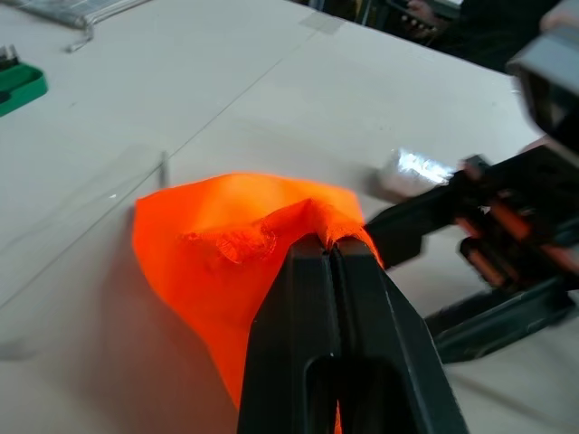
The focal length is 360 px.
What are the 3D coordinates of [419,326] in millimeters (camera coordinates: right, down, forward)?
(23, 19, 63)

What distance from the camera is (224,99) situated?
0.331 m

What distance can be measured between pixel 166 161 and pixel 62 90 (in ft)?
0.389

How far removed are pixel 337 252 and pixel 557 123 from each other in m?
0.113

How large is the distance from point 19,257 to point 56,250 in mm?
16

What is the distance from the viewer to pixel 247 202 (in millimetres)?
200

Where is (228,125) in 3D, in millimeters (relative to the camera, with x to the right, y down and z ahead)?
(-52, -80, 304)

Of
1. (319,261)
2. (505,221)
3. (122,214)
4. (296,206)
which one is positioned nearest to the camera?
(319,261)

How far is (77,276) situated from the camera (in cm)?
18.0

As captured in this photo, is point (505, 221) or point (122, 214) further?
point (122, 214)

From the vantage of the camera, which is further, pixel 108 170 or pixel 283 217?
pixel 108 170

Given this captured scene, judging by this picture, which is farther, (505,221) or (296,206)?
(505,221)

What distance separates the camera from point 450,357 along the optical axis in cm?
11.1

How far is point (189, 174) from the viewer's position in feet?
0.819

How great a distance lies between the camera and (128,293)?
0.586ft

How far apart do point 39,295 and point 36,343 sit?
0.025 meters

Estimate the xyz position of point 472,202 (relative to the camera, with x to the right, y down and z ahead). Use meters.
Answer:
(0.080, -0.007, 0.156)

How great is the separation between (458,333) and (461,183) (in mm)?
75

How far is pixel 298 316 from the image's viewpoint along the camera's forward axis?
62 mm

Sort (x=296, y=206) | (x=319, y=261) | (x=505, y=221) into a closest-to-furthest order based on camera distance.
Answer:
(x=319, y=261), (x=296, y=206), (x=505, y=221)

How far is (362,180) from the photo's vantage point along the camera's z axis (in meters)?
0.287

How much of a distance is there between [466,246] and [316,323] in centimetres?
12.8

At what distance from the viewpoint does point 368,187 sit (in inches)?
11.07
